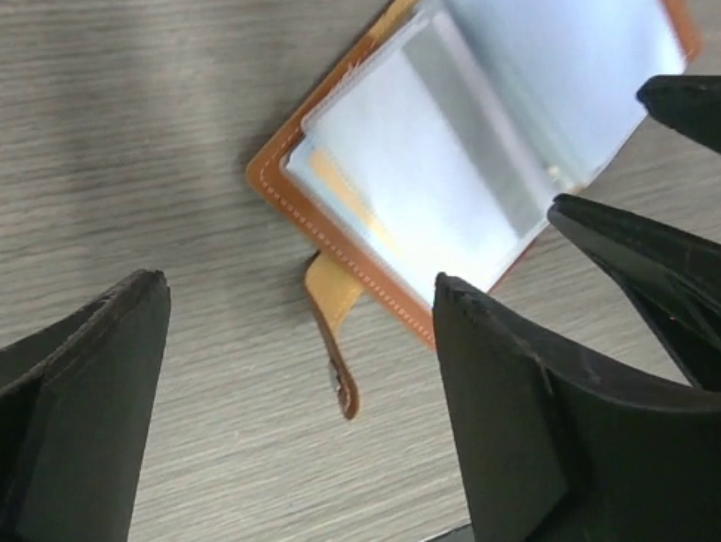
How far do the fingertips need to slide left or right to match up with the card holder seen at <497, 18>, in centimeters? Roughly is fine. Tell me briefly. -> Close to 6 cm to the right.
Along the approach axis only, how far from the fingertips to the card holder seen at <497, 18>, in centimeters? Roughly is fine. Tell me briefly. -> About 8 cm, forward only.
